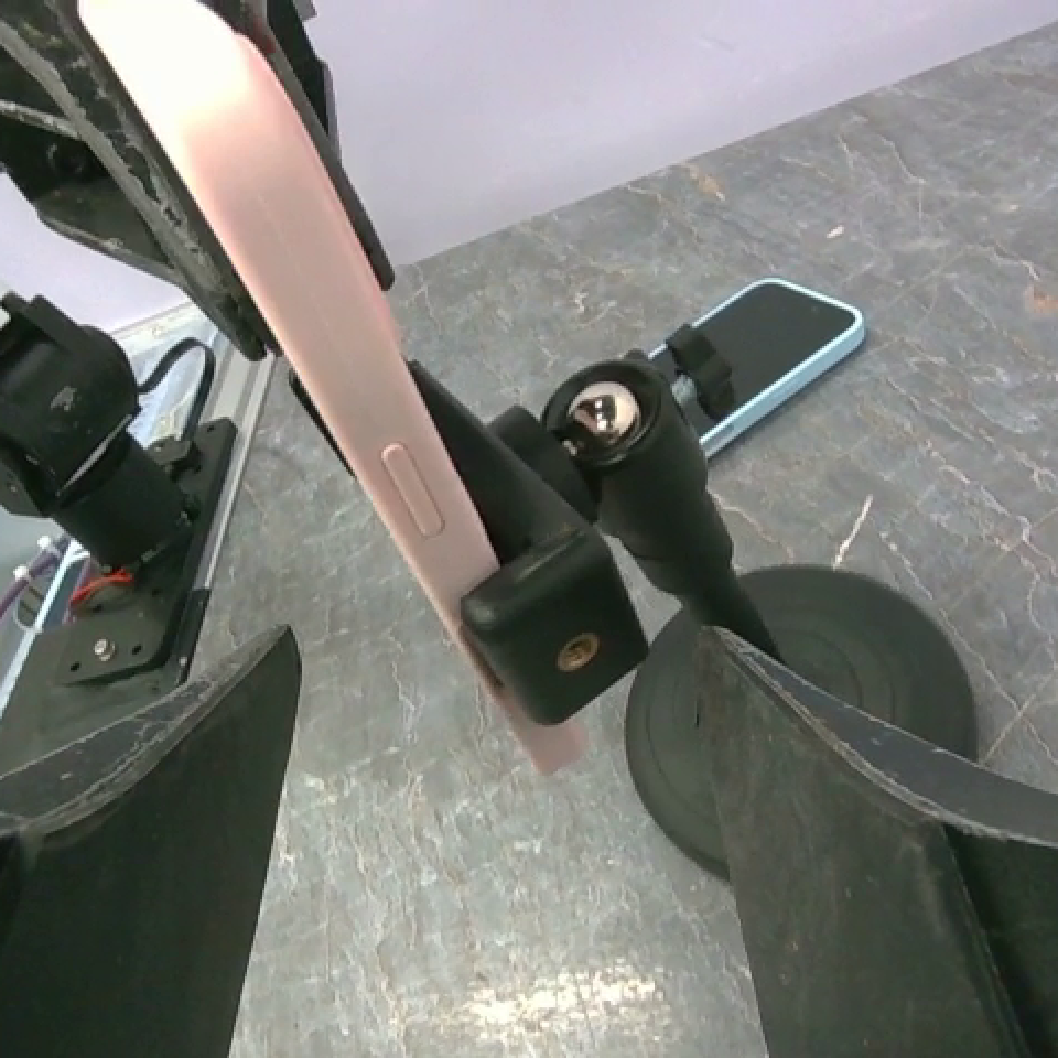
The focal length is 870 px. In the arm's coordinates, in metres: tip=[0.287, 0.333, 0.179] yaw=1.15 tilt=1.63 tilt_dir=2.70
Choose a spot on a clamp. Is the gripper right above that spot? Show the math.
Clamp: at (558, 624)
Where the gripper would land: (498, 651)
Gap right in the picture ≈ 0.015 m
Gap up in the picture ≈ -0.009 m (measured in the arm's xy plane; from this camera angle, the point appears above the landing spot)
Picture right, in the arm's axes = (cos(yaw), sin(yaw)) = (cos(1.15), sin(1.15)) = (0.408, 0.913)
Picture up, in the arm's axes = (-sin(yaw), cos(yaw)) = (-0.913, 0.408)
Move = gap right × picture right + gap up × picture up = 0.015 × (0.408, 0.913) + (-0.009) × (-0.913, 0.408) = (0.014, 0.010) m
Target = tip + move = (0.287, 0.333) + (0.014, 0.010) = (0.301, 0.343) m
Distance to move = √(0.014² + 0.010²) = 0.017 m
Lined up (within 0.02 m)? 0.017 < 0.02, so yes
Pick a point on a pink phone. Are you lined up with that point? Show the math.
Pink phone: at (327, 366)
Where the gripper would land: (498, 651)
Gap right in the picture ≈ 0.002 m
Gap up in the picture ≈ -0.007 m (measured in the arm's xy plane; from this camera angle, the point appears above the landing spot)
Picture right, in the arm's axes = (cos(yaw), sin(yaw)) = (cos(1.15), sin(1.15)) = (0.408, 0.913)
Picture up, in the arm's axes = (-sin(yaw), cos(yaw)) = (-0.913, 0.408)
Move = gap right × picture right + gap up × picture up = 0.002 × (0.408, 0.913) + (-0.007) × (-0.913, 0.408) = (0.007, -0.001) m
Target = tip + move = (0.287, 0.333) + (0.007, -0.001) = (0.294, 0.332) m
Distance to move = √(0.007² + (-0.001)²) = 0.007 m
Lined up (within 0.02 m)? 0.007 < 0.02, so yes
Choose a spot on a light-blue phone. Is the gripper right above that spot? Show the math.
Light-blue phone: at (772, 349)
Where the gripper would land: (498, 651)
Gap right in the picture ≈ 0.087 m
Gap up in the picture ≈ 0.261 m
Picture right, in the arm's axes = (cos(yaw), sin(yaw)) = (cos(1.15), sin(1.15)) = (0.408, 0.913)
Picture up, in the arm's axes = (-sin(yaw), cos(yaw)) = (-0.913, 0.408)
Move = gap right × picture right + gap up × picture up = 0.087 × (0.408, 0.913) + 0.261 × (-0.913, 0.408) = (-0.203, 0.186) m
Target = tip + move = (0.287, 0.333) + (-0.203, 0.186) = (0.084, 0.519) m
Distance to move = √((-0.203)² + 0.186²) = 0.275 m
Lined up (within 0.02 m)? 0.275 ≥ 0.02, so no
